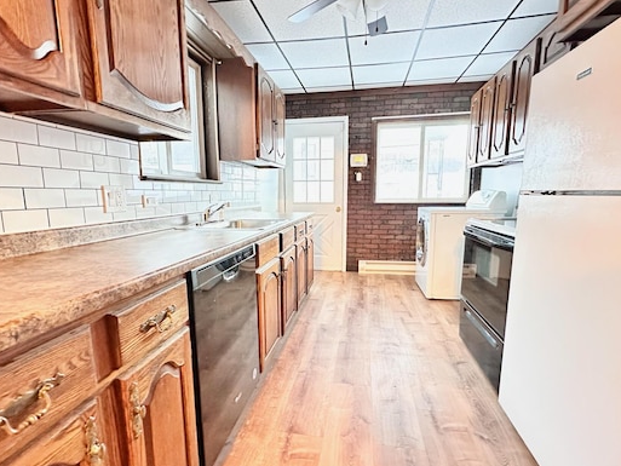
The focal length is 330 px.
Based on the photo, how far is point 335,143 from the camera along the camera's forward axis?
14.9 feet

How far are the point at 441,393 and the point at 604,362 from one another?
3.52 feet

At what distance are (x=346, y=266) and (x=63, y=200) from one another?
3.78 metres

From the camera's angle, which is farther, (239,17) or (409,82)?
(409,82)

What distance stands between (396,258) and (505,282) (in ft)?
9.19

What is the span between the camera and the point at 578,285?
3.60ft

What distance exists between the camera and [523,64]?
2518 millimetres

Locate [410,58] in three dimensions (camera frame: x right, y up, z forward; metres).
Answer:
(0.98, 1.70, 3.23)

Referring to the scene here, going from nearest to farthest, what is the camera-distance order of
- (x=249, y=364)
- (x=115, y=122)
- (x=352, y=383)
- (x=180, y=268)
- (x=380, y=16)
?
(x=180, y=268)
(x=115, y=122)
(x=249, y=364)
(x=352, y=383)
(x=380, y=16)

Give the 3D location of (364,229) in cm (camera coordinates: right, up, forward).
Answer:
(77, 4, 459)

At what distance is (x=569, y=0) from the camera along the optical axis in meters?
1.39

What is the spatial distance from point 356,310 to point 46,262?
2.62 meters

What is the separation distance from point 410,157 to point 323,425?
145 inches

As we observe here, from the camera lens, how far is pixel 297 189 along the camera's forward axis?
4.71 meters

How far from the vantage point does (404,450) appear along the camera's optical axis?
4.78ft

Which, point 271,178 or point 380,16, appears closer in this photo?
point 380,16

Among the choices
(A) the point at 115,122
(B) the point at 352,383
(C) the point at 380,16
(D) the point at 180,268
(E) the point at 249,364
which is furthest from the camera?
(C) the point at 380,16

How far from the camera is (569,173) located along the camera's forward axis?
1.17m

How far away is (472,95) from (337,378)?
3.79 metres

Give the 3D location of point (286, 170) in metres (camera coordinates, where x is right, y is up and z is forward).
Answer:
(-0.35, 0.90, 4.71)

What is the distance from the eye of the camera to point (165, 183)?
6.32ft

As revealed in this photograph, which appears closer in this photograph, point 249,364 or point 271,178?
point 249,364

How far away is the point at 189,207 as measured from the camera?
7.16 ft
